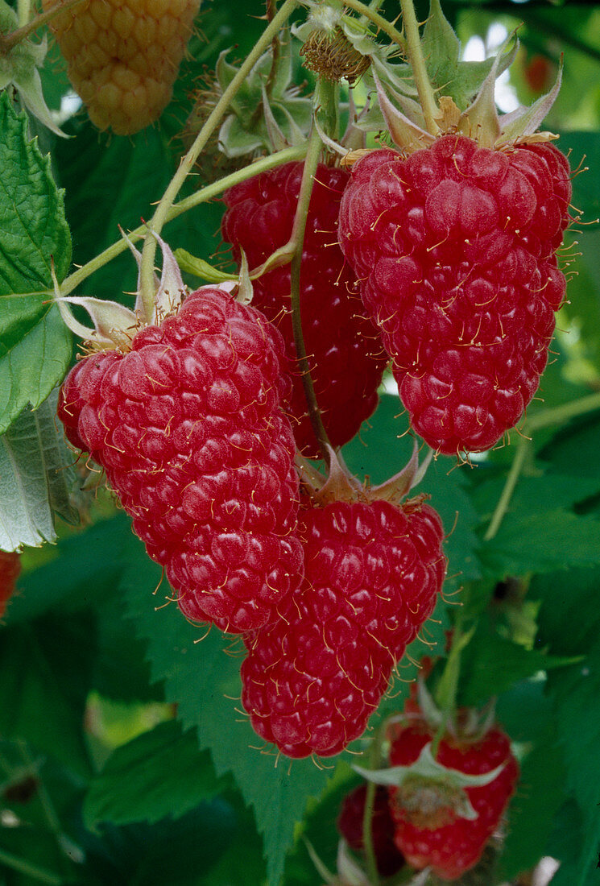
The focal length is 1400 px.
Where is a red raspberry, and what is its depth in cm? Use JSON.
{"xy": [200, 454], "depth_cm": 11.4}
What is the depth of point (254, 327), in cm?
11.6
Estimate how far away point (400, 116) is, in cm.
11.5
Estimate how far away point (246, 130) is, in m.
0.142
